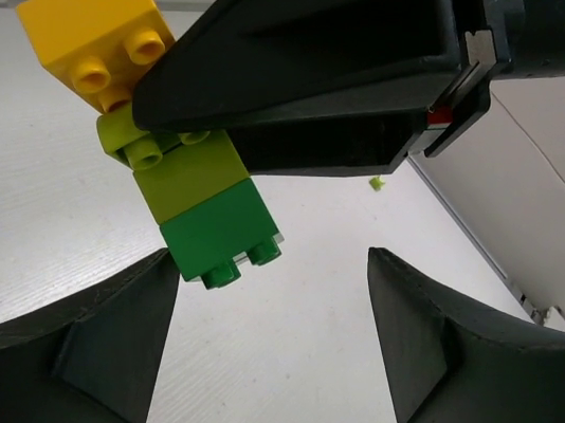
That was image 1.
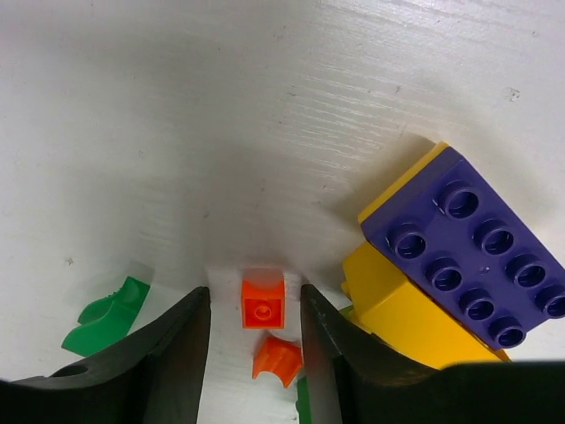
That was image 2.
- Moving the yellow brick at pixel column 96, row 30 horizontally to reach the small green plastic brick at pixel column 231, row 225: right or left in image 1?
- right
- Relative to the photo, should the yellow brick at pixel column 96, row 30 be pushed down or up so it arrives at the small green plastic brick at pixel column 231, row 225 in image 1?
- down
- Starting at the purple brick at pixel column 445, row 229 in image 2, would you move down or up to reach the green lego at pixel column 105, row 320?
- down
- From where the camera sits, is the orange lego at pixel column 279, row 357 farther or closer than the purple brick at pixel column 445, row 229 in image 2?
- farther
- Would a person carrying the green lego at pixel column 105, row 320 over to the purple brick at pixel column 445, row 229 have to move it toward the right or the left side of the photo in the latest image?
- right
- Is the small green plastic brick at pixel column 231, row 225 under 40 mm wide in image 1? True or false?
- true
